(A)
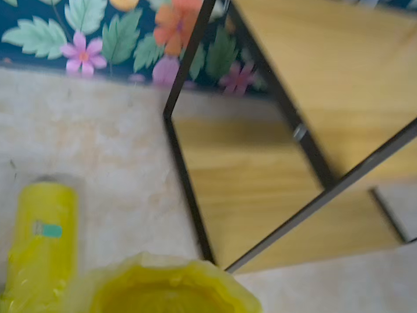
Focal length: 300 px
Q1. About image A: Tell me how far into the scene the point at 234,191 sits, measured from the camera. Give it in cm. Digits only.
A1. 36.8

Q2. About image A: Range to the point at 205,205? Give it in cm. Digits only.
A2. 33.7

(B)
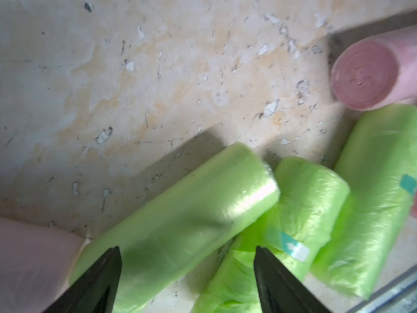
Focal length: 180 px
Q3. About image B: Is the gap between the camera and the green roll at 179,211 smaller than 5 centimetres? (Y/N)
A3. N

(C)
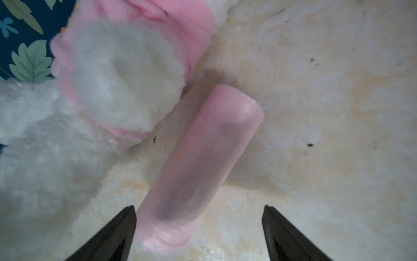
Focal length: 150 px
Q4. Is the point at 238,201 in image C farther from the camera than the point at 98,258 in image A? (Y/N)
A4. N

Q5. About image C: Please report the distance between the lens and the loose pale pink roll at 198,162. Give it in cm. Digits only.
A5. 12.0

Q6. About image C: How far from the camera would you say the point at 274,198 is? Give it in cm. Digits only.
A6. 14.1

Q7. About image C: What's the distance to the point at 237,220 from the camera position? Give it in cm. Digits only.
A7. 14.8

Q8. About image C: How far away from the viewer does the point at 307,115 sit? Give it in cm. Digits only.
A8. 14.0

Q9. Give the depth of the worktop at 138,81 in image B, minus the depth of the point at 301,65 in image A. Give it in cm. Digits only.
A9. -11.2

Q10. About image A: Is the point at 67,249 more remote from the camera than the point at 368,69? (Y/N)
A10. N

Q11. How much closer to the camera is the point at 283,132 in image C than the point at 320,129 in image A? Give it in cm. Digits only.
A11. 5.3

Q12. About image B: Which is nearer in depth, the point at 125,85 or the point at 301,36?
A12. point at 125,85

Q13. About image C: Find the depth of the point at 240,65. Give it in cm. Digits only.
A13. 16.4

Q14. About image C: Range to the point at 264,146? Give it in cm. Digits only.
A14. 14.8

